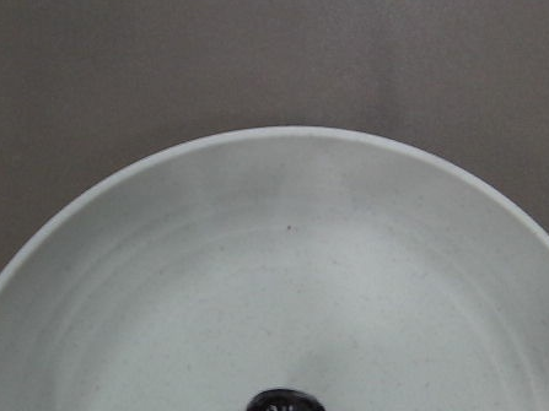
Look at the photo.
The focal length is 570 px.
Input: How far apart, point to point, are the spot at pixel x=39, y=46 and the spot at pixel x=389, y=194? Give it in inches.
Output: 4.9 inches.
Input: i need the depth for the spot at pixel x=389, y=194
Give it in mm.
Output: 177 millimetres.
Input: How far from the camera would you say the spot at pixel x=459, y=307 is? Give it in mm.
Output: 185 millimetres.
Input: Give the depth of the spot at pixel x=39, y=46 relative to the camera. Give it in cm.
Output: 18.8 centimetres.
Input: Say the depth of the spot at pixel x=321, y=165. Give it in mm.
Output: 173 millimetres.
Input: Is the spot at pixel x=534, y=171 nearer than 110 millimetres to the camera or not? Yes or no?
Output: No.
